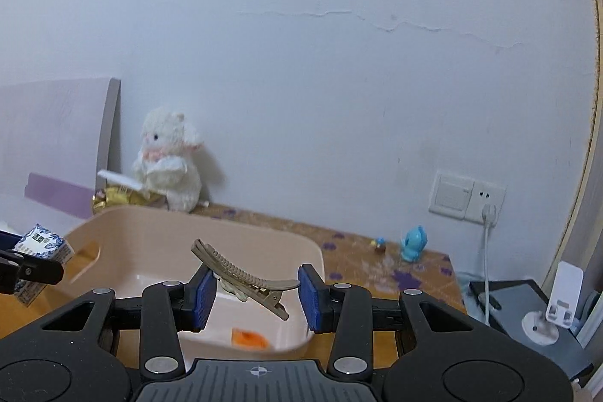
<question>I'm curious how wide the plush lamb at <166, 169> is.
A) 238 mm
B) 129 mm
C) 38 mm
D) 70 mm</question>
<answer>B</answer>
